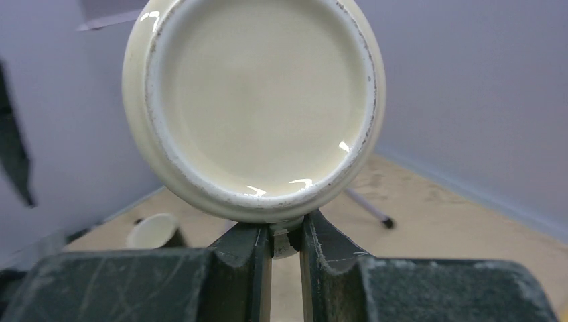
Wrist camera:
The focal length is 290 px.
- pixel x=252, y=36 distance from lens (cm): 8.5
- additional distance pixel x=23, y=196 beyond pixel x=264, y=51 (cm): 15.3
- pixel x=279, y=98 to pixel x=252, y=36 straight line (cm): 1.9
- pixel x=330, y=186 or pixel x=33, y=133 nearer camera: pixel x=330, y=186
- measured distance pixel x=33, y=133 to pixel x=264, y=51 (cm): 73.6
